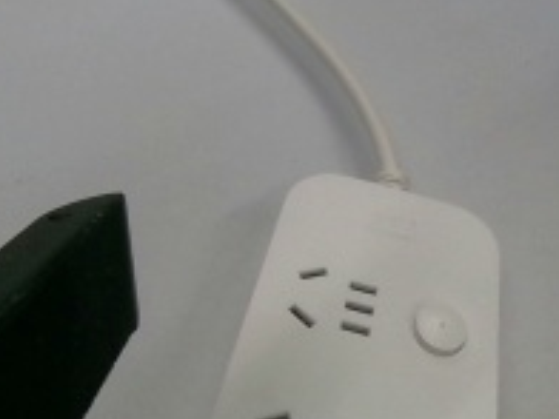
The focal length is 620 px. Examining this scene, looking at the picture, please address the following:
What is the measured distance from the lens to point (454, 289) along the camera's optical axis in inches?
6.74

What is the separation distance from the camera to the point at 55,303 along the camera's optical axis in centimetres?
7.9

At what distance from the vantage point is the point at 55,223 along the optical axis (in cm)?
8.9

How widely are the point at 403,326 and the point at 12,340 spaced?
111 mm

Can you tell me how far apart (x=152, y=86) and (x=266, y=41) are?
0.06 m

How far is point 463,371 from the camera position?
0.510 feet

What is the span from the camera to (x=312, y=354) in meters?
0.15

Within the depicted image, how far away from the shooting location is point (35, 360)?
0.246ft

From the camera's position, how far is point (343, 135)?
0.25 meters

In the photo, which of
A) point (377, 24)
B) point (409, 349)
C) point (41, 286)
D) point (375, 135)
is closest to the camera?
point (41, 286)

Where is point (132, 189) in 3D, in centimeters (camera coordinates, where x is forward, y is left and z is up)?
(22.1, 5.0, 0.7)

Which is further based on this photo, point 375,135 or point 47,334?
point 375,135

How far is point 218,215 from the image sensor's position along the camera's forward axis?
0.22 m

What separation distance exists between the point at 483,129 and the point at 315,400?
0.16 metres

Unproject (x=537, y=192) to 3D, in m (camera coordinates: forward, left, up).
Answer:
(0.241, -0.104, 0.007)

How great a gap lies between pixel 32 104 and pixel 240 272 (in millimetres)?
107

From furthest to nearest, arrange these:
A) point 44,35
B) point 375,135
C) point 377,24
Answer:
point 377,24 → point 44,35 → point 375,135

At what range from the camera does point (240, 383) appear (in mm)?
148

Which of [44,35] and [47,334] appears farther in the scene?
[44,35]

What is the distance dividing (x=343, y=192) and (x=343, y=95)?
8.9cm

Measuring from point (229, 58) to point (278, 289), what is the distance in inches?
5.47

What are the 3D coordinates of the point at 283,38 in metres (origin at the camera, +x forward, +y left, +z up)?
(0.285, -0.002, 0.079)
